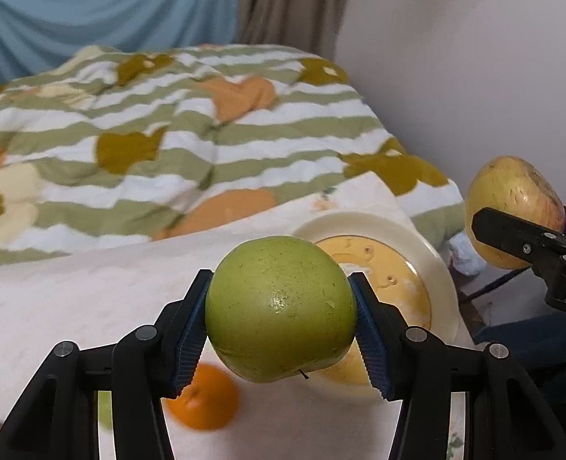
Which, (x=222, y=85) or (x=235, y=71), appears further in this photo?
(x=235, y=71)

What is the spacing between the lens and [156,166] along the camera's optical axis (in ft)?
1.692

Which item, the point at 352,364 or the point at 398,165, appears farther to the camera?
the point at 398,165

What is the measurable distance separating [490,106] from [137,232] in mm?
846

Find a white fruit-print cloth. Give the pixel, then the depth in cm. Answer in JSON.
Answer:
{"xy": [103, 292], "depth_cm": 25.2}

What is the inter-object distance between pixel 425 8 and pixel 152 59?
955mm

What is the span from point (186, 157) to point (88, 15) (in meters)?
1.058

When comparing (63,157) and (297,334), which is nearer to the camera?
(297,334)

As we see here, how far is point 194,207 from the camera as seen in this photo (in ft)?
1.766

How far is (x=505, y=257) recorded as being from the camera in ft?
0.410

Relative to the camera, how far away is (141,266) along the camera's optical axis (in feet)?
0.908

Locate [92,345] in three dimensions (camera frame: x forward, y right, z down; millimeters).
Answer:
(221, -178, 114)

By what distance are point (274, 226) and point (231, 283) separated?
0.252m

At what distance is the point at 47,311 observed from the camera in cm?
22.5

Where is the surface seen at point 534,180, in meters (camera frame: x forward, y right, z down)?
(0.120, 0.144, -0.024)

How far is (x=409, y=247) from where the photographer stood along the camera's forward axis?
308 millimetres

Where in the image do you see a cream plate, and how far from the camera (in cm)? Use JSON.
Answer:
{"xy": [437, 272], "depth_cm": 28.5}

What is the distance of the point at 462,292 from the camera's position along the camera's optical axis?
2.594 ft

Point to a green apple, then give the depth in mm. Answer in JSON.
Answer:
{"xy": [279, 305], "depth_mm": 83}

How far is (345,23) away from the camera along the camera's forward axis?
3.286 feet
